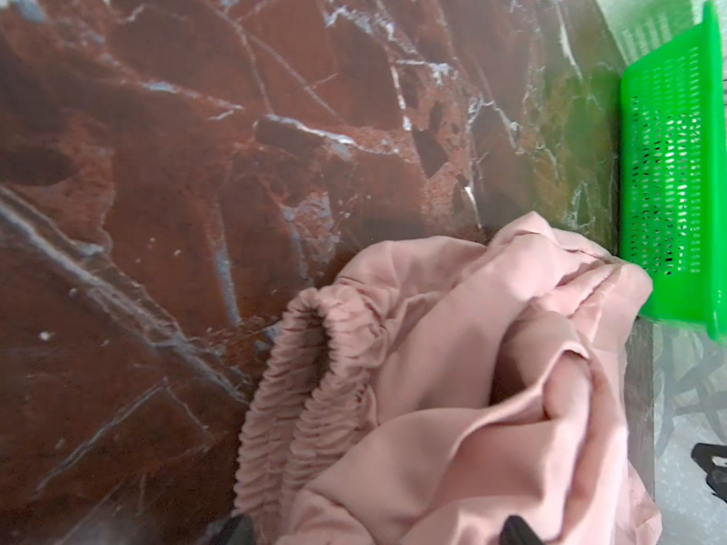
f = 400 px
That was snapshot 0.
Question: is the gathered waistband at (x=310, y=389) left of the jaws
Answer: yes

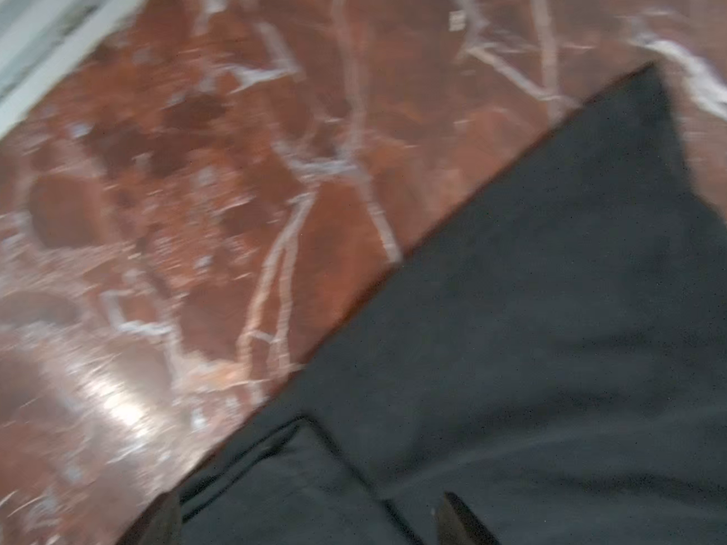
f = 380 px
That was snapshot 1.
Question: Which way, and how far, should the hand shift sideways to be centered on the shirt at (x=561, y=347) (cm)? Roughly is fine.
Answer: 15 right

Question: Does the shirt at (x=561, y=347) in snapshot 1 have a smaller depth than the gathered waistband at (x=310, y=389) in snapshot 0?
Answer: no

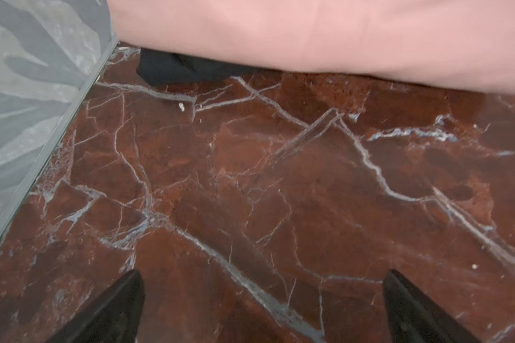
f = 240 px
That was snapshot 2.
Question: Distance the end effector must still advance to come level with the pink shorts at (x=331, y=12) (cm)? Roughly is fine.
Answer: 10

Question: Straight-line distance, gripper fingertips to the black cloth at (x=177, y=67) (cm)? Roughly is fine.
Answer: 16

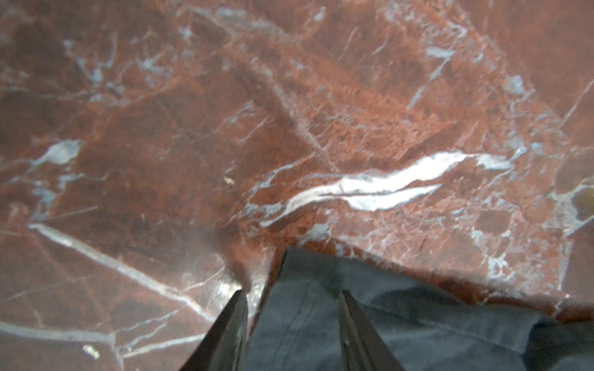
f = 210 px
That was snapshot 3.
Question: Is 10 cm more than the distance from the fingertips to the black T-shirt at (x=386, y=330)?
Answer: yes

